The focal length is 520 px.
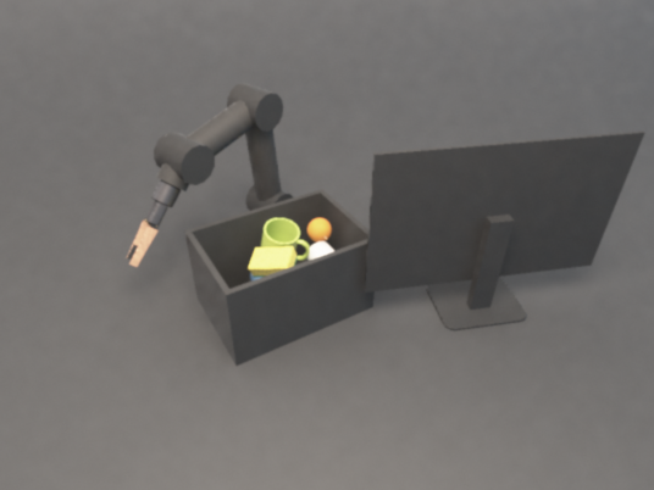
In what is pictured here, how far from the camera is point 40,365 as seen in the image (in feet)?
3.87

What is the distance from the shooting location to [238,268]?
4.460ft

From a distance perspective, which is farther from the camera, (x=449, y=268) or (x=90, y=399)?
(x=449, y=268)

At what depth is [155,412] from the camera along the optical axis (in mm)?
1082

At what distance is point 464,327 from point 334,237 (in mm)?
400

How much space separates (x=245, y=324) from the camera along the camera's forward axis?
1.12 meters

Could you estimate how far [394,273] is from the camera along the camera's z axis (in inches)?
48.48

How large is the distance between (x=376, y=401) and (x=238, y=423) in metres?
0.29

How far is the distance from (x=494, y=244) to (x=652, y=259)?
64.0 cm

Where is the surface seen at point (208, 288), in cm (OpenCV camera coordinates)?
(-27.4, 10.0, 118.9)

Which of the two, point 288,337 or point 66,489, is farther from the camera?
point 288,337

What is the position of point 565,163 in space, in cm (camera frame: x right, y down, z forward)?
(52.0, -17.7, 112.9)

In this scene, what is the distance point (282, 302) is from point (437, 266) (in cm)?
38.4

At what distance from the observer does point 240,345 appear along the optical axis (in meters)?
1.15

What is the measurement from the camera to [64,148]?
2040mm

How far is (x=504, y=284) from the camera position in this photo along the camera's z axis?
139.9cm

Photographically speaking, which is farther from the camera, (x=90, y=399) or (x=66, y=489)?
(x=90, y=399)
